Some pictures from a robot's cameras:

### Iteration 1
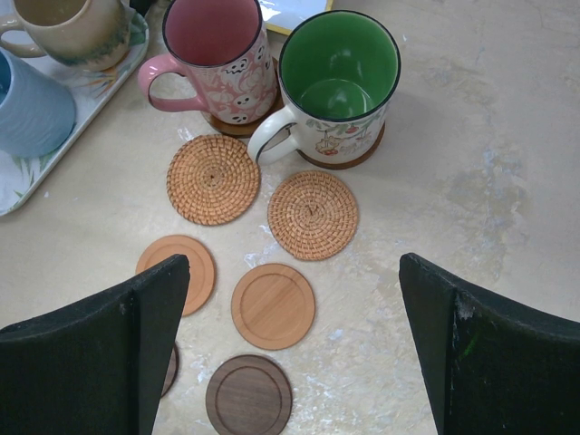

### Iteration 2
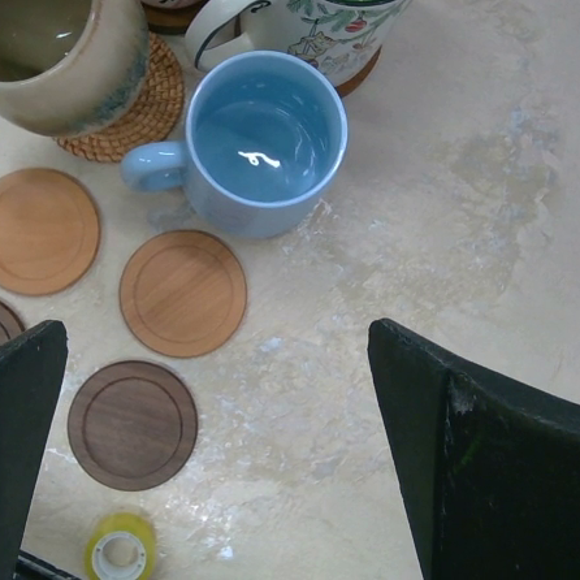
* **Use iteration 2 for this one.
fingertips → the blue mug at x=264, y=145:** 0.246m.
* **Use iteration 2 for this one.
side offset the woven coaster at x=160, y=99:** Left: 0.042m.
